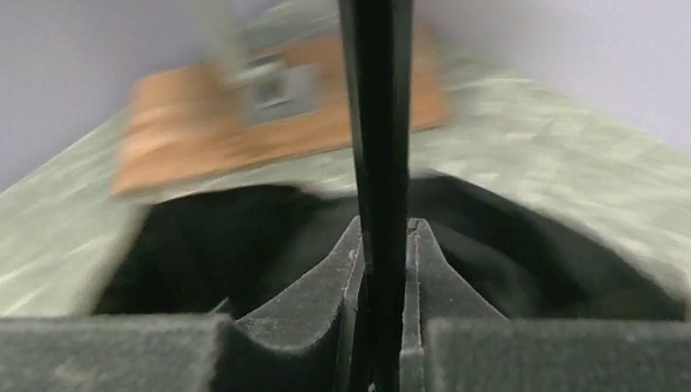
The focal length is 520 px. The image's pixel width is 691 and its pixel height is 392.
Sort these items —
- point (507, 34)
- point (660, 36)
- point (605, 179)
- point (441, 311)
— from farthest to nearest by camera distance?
point (507, 34) > point (605, 179) > point (660, 36) > point (441, 311)

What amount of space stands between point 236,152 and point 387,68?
25.54 inches

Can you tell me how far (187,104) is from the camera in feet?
2.529

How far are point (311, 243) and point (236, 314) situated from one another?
10.8cm

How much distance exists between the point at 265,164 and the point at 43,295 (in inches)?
11.37

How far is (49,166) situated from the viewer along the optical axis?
78.3cm

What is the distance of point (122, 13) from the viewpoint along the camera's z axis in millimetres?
787

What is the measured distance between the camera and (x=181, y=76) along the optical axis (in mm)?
814

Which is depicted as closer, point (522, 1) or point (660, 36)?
point (660, 36)

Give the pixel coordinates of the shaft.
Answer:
(371,60)

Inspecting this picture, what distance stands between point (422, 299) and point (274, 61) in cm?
63.2

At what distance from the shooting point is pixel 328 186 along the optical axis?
0.646m

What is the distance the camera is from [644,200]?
53.3cm

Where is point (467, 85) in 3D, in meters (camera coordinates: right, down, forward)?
(0.167, -0.150, 0.689)

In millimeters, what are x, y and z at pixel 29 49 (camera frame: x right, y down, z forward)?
(-419, -197, 740)

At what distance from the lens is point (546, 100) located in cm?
64.4

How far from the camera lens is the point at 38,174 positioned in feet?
2.547

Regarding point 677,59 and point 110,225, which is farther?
point 110,225
